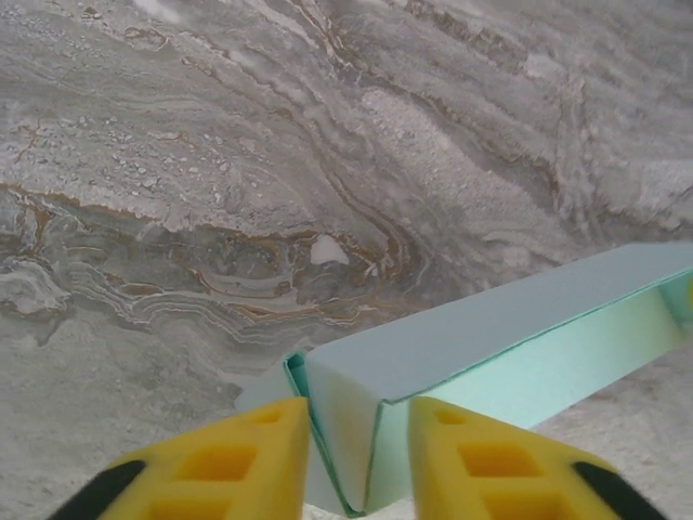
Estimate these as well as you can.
Question: Range to the spot at (85, 165)? Answer in centimetres. A rough figure will do.
Answer: 20 centimeters.

Question: Camera-to-spot at (300, 50) range? Answer in centimetres. A rough figure will do.
Answer: 28 centimeters.

Question: the depth at the spot at (160, 287)? Answer in centimetres. A rough figure will do.
Answer: 20 centimeters.

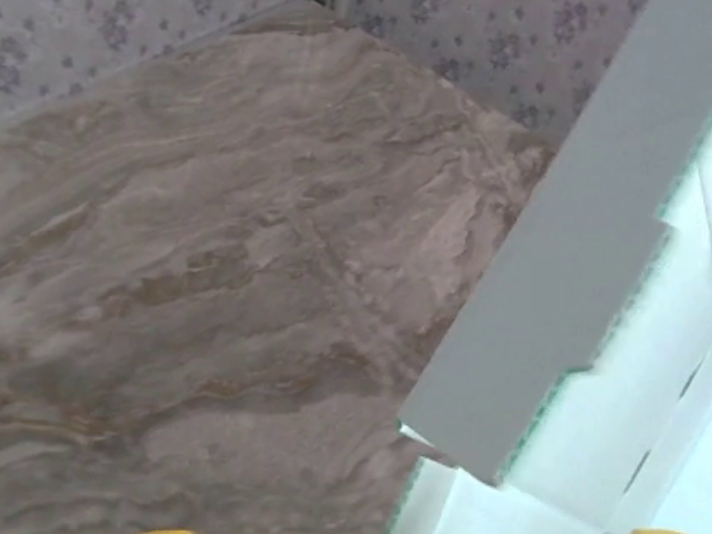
Question: Range to the spot at (78, 68)? Answer in centimetres. A rough figure will do.
Answer: 65 centimeters.

Question: Camera-to-spot at (543, 104) range? Answer in centimetres. A rough figure will do.
Answer: 81 centimeters.

Question: the depth at the spot at (50, 116)? Answer in centimetres. A rough figure will do.
Answer: 61 centimeters.

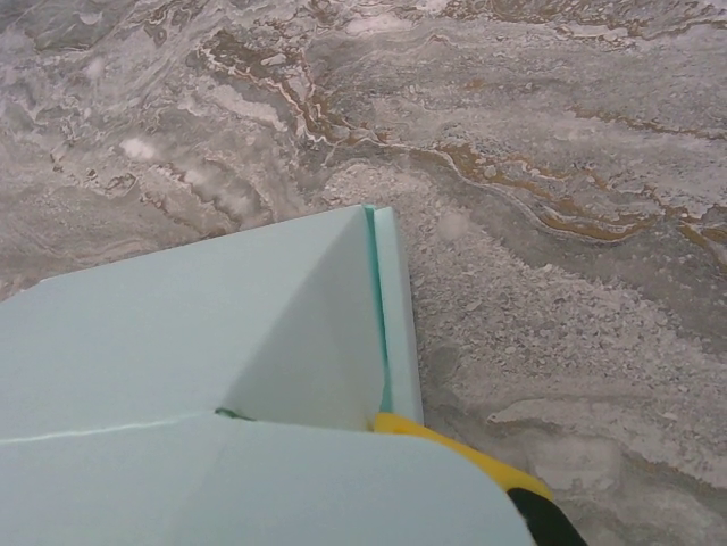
Question: Range to the spot at (606, 491)? Answer in centimetres. A rough figure will do.
Answer: 13 centimeters.

Question: Camera-to-spot at (49, 163) range? Answer in centimetres. A rough figure will do.
Answer: 29 centimeters.

Question: the depth at the spot at (176, 178)? Answer in centimetres. A rough figure will do.
Answer: 24 centimeters.

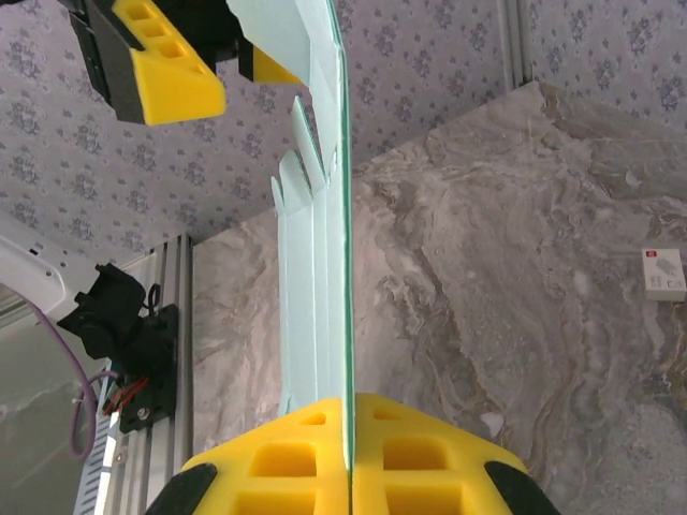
Question: Range to the spot at (455, 452)? Answer in centimetres. A rough figure will do.
Answer: 7 centimeters.

Question: Camera-to-spot at (163, 158) range? Answer in centimetres. A rough figure will do.
Answer: 73 centimeters.

Question: the depth at the spot at (572, 35)? Answer in centimetres. A rough figure will do.
Answer: 66 centimeters.

